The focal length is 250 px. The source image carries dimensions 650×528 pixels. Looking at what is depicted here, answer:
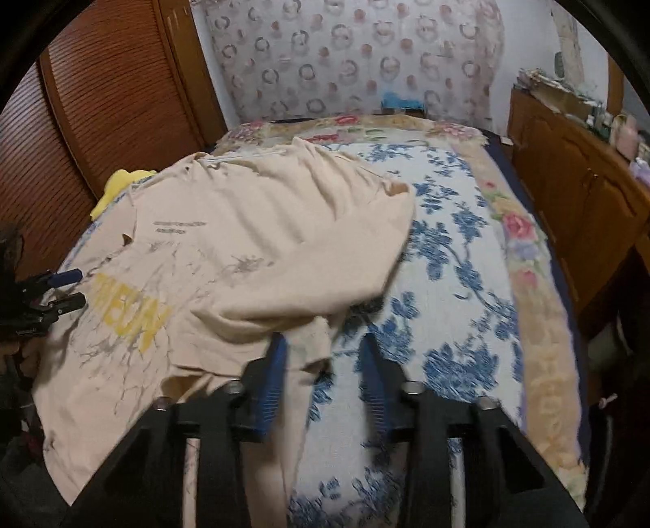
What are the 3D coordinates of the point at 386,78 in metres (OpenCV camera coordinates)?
(0.433, -1.421, 1.340)

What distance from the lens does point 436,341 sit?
0.122m

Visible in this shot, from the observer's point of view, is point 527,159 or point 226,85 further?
point 226,85

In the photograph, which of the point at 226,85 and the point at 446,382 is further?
the point at 226,85

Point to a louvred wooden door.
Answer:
(102, 102)

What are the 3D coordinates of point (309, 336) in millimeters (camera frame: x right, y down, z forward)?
(-8, 29, 127)

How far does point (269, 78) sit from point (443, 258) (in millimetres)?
2117

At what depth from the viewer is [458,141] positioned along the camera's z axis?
3.189 feet

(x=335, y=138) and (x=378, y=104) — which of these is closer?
(x=335, y=138)

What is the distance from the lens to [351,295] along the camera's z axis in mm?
131

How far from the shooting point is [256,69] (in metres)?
1.432

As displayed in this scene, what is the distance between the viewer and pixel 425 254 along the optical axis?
160 millimetres

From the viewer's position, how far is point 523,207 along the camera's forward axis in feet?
2.039

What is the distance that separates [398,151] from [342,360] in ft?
0.809

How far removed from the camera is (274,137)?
1242mm

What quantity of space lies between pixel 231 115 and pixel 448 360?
241.8 cm

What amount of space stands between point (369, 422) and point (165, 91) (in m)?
1.560

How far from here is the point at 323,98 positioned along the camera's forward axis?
5.152ft

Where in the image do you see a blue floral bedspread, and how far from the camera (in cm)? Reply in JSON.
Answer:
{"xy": [447, 264], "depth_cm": 15.1}
